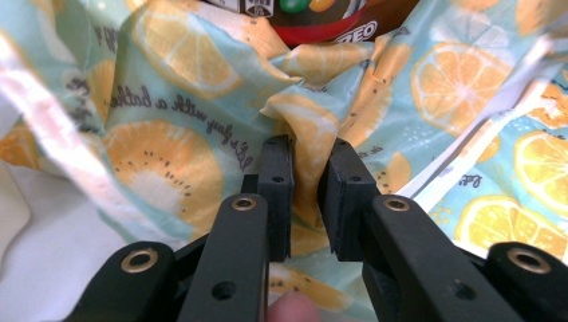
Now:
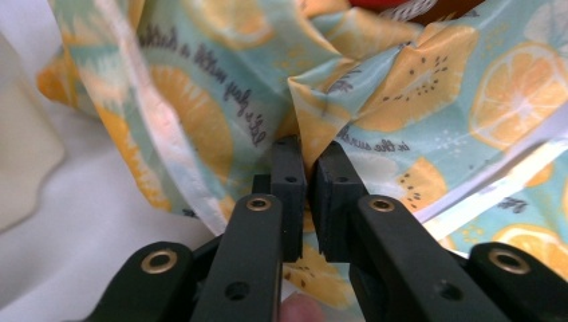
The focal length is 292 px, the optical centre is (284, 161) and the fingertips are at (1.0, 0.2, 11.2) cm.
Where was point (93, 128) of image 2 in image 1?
[61, 186]
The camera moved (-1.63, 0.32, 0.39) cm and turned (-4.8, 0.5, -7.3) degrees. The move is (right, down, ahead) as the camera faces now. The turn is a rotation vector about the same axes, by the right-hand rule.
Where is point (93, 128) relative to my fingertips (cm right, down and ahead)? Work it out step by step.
Match in image 1: (61, 186)
Lens distortion: small
With the camera's turn undone = (61, 186) rotated by (4.8, -0.5, 7.3) degrees = (57, 133)
Parallax in x = 57 - 93 = -36 px
Pixels from centre = 57 - 284 = -227 px
Depth = (focal length × move right - pixels from centre × move ahead) / parallax = (292 × (-1.63) - (-227) × 0.39) / (-36) = (-475.96 - (-88.53)) / (-36) = -387.43 / (-36) = 10.8 cm
Right of the camera = (x - centre x) × depth / focal length = (93 - 284) × 10.8 / 292 = -7.1 cm
Down from the camera = (y - centre y) × depth / focal length = (128 - 161) × 10.8 / 292 = -1.2 cm
From the fingertips = (right, down, depth) - fingertips = (-7.1, -1.2, 10.8) - (1.0, 0.2, 11.2) = (-8.1, -1.4, -0.4) cm
If I closed now, would that point be between the fingertips? no
